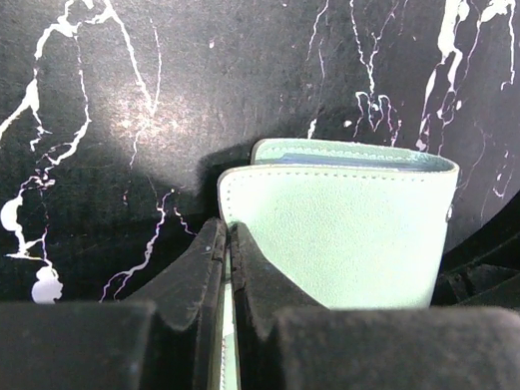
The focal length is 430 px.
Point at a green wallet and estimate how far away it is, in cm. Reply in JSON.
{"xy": [341, 204], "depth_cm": 14.1}
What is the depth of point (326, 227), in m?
0.144
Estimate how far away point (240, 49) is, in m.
0.133
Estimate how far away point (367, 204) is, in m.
0.141
